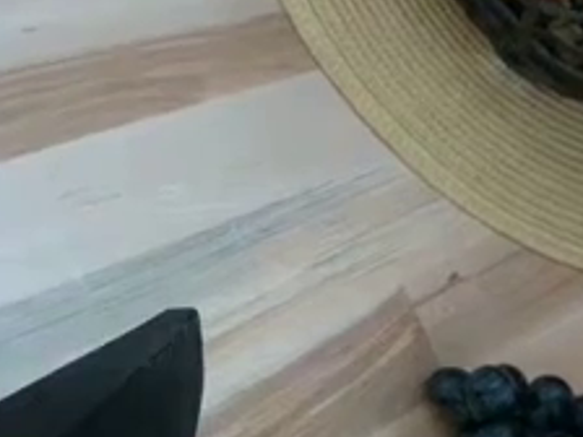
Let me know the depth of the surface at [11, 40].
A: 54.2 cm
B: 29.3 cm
B: 29.3 cm
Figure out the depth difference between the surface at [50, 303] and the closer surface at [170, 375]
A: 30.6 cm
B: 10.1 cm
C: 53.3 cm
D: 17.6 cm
D: 17.6 cm
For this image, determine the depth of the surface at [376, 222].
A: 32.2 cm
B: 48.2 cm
A: 32.2 cm
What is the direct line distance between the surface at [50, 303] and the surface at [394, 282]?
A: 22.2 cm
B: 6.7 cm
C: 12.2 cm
C: 12.2 cm
